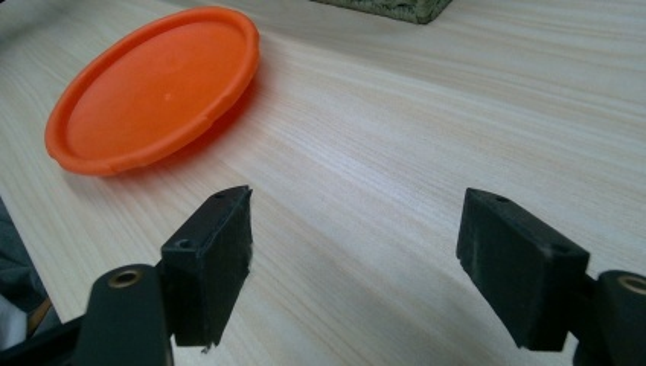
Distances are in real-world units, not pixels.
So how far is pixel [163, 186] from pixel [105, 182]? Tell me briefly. Roughly 4.7 cm.
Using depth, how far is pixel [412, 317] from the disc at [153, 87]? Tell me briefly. Approximately 22.6 cm.
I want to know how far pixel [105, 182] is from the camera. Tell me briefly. The camera is 20.3 cm from pixel [105, 182].
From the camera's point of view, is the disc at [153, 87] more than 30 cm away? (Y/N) N.
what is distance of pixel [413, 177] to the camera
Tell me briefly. It's roughly 14.8 cm from the lens.
